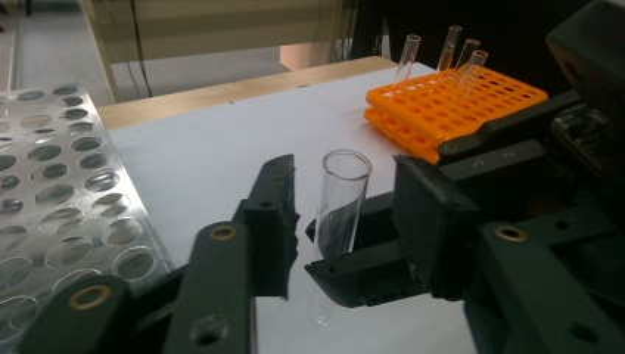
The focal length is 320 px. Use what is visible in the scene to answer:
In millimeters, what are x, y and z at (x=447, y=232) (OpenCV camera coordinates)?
(31, 13, 73)

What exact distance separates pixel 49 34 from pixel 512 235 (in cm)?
338.9

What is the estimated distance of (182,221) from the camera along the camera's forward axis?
0.875 ft

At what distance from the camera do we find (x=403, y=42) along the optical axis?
1412 mm

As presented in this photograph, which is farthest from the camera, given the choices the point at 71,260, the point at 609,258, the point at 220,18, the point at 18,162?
the point at 220,18

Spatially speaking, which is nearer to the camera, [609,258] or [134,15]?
[609,258]

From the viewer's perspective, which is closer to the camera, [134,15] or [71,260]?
[71,260]

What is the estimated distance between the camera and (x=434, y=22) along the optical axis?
1217mm

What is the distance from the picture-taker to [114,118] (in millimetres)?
415

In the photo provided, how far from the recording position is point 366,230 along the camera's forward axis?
0.446 feet

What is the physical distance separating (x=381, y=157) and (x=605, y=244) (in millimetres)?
286

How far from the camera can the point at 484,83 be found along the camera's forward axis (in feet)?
1.467

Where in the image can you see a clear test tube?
(341,199)

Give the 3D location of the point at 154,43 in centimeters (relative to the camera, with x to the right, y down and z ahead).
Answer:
(-67.3, -56.9, 135.3)

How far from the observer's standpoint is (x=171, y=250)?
0.245 meters

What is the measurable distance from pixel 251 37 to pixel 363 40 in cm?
53.9

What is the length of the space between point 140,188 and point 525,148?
29.5cm

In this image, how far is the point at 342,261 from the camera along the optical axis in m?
0.114
